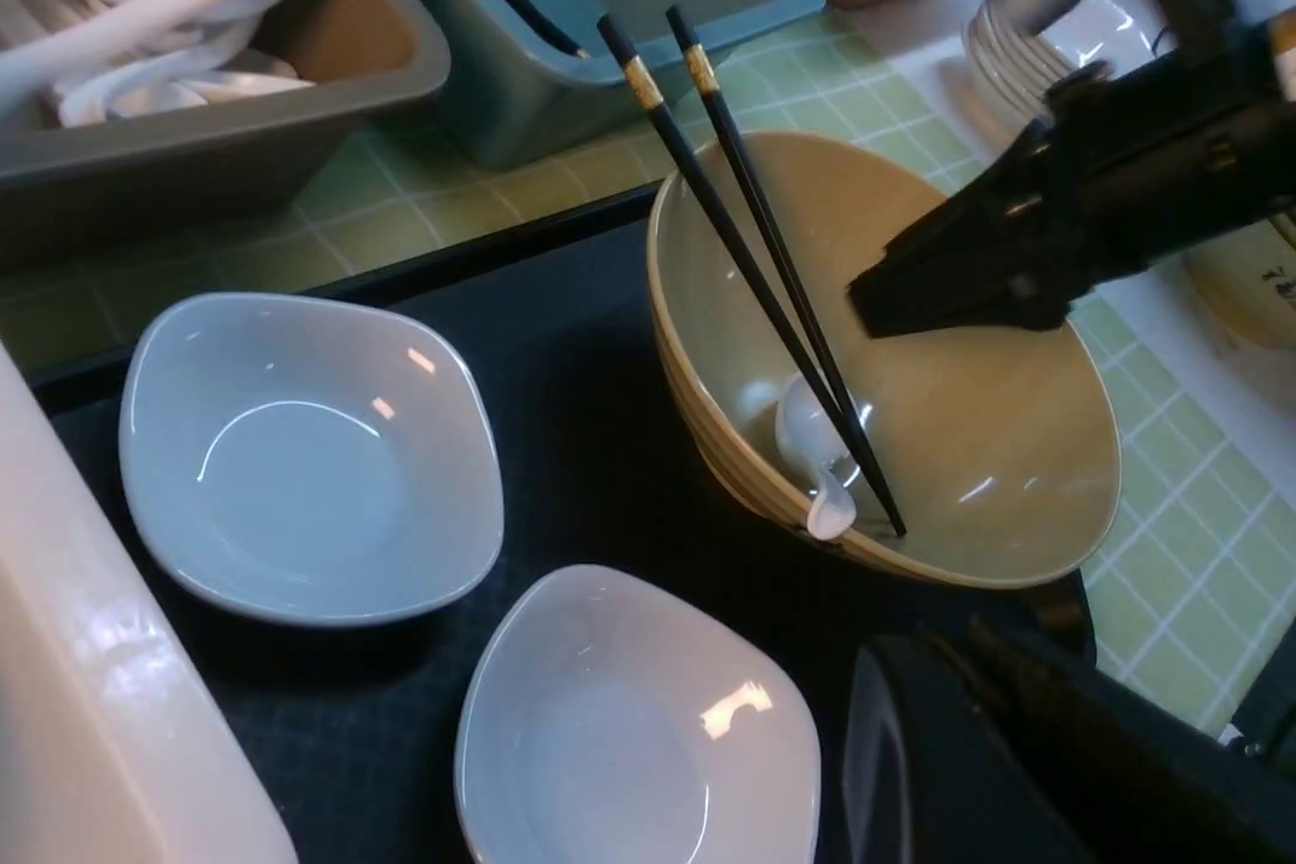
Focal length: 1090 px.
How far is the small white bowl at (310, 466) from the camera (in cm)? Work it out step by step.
Real size ~ 12.6 cm
Edges: (121, 460), (496, 460)
Apparent size = 496 - 121 = 375 px
Distance = focal length * real size / apparent size = 1090 * 12.6 / 375 = 36.6 cm
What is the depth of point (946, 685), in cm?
10.2
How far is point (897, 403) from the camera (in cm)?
51.4
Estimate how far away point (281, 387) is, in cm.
39.8
